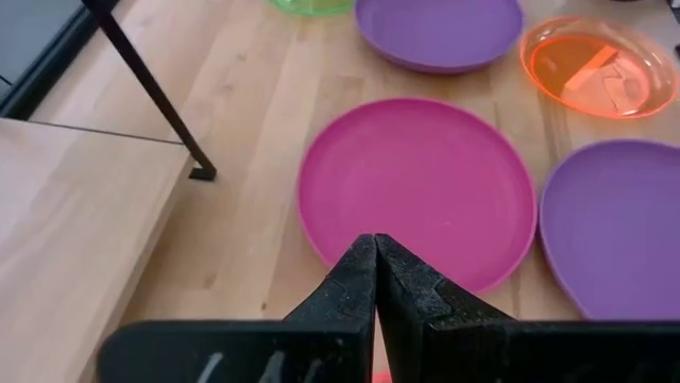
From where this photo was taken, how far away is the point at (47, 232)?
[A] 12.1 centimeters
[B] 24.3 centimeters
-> B
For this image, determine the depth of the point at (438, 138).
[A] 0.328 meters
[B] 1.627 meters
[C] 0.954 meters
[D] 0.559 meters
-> A
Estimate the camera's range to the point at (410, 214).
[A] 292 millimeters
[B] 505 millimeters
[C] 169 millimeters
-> A
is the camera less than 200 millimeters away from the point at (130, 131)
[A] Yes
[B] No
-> B
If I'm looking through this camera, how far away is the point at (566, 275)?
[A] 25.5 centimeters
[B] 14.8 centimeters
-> A
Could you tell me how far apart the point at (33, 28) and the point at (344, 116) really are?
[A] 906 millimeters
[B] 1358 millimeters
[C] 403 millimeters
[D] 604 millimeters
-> C
